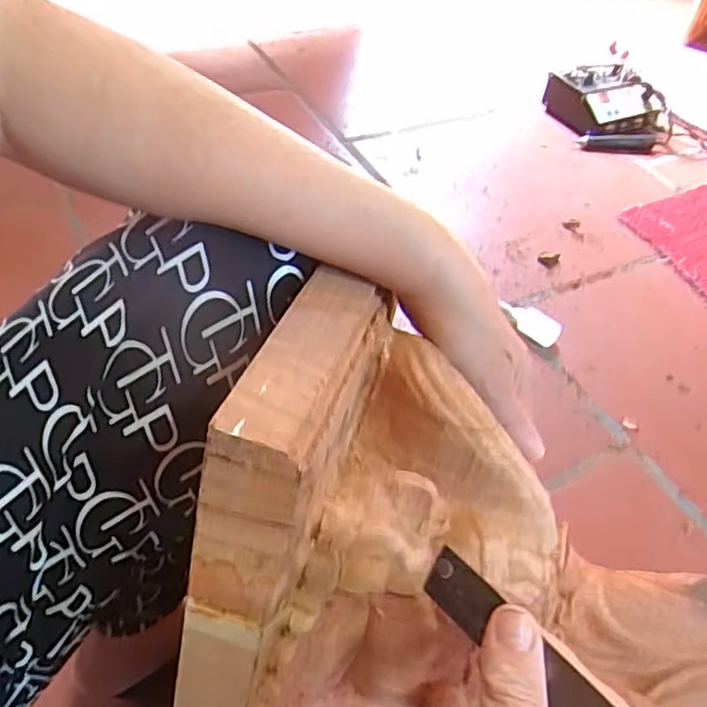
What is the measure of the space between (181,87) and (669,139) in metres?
1.309

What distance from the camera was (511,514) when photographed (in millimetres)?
300

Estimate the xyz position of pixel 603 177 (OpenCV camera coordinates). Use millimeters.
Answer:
(480, -338, 1229)

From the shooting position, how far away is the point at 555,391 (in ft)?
2.751

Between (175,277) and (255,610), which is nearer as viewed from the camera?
(255,610)

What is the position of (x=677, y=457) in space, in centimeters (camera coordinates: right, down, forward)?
(39.4, 12.7, 78.2)

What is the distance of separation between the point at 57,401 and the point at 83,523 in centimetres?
6.2

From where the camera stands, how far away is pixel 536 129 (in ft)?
4.349

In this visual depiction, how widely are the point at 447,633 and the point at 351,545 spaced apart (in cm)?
6.3

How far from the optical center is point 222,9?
1643 mm

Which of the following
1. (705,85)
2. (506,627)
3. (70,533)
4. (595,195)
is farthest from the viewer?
(705,85)

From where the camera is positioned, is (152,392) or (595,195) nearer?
(152,392)

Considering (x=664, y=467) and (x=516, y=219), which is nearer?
(x=664, y=467)

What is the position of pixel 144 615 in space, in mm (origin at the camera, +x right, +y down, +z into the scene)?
(-147, 185, 452)

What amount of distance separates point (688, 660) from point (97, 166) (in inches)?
14.11

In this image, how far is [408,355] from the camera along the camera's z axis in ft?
0.994

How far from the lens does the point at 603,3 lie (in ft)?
6.754

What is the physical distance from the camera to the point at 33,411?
0.990ft

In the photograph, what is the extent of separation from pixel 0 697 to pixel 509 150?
1199 millimetres

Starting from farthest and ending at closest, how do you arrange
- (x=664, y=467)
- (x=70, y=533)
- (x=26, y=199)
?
(x=26, y=199) > (x=664, y=467) > (x=70, y=533)

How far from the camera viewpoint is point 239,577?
0.805 ft

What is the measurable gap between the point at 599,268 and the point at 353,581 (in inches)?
35.16

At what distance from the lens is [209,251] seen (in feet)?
0.988
